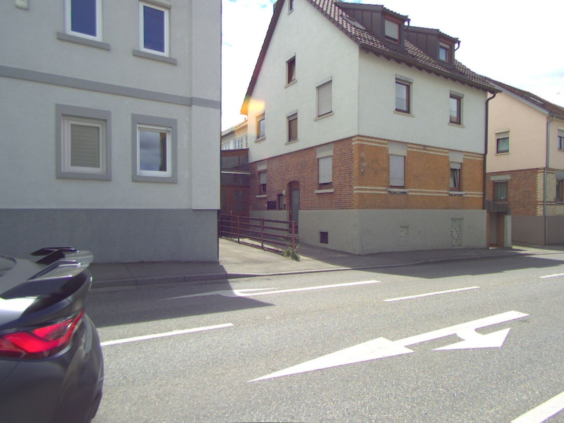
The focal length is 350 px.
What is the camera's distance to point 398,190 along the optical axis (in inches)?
568

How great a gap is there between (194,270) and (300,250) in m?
5.91

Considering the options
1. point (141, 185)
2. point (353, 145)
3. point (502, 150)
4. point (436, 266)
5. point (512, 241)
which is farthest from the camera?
point (502, 150)

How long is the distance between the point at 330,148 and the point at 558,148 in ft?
57.4

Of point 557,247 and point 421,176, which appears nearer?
point 421,176

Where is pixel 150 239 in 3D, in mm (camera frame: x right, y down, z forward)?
(-3443, 701, 8949)

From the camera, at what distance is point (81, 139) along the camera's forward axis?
38.8ft

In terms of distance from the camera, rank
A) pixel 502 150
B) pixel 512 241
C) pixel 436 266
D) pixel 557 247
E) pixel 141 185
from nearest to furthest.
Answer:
pixel 141 185 → pixel 436 266 → pixel 557 247 → pixel 512 241 → pixel 502 150

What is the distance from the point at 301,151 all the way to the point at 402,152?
170 inches

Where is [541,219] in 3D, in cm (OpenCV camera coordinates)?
(1548, 46, 2125)

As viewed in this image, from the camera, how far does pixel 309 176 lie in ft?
50.8

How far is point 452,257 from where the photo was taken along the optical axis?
13036 millimetres

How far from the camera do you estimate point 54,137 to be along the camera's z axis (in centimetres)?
780

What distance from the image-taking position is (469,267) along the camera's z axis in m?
10.9

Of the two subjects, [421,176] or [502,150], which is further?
[502,150]

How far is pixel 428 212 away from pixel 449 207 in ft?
5.34

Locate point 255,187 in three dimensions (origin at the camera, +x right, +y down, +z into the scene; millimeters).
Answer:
(-1551, -1324, 19688)

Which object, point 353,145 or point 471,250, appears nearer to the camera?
point 353,145

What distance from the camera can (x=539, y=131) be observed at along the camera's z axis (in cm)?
2127

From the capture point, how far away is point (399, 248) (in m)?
14.3

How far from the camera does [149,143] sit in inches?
514

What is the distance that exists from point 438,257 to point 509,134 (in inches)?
585

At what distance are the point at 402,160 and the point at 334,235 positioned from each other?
4.19 metres
